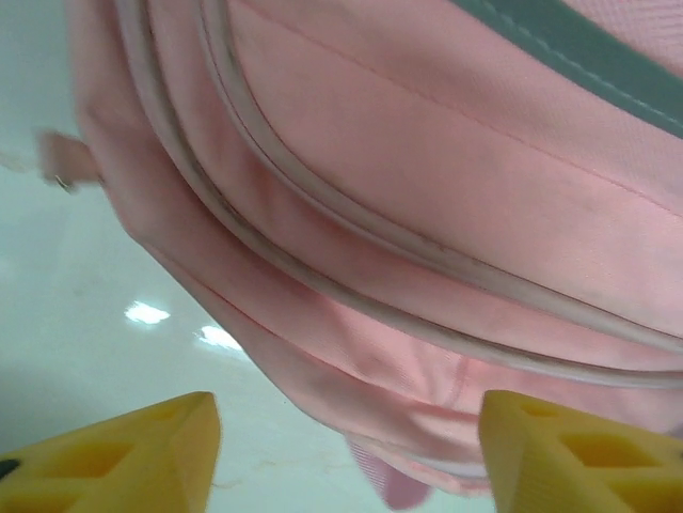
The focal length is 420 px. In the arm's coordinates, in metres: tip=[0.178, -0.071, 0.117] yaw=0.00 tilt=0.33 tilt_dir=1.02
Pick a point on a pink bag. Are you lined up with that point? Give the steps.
Pink bag: at (407, 219)
Going straight down, the gripper lands at: (323, 339)
Error right in the image ≈ 0.025 m
Error up in the image ≈ 0.040 m
Image right, in the arm's axes = (cos(yaw), sin(yaw)) = (cos(0.00), sin(0.00)) = (1.000, 0.000)
Image up, in the arm's axes = (-sin(yaw), cos(yaw)) = (0.000, 1.000)
Move = error right × image right + error up × image up = 0.025 × (1.000, 0.000) + 0.040 × (0.000, 1.000) = (0.025, 0.040) m
New position = tip + move = (0.178, -0.071) + (0.025, 0.040) = (0.203, -0.031) m
Length of the move = √(0.025² + 0.040²) = 0.047 m
Lined up (within 0.02 m)? 0.047 ≥ 0.02, so no
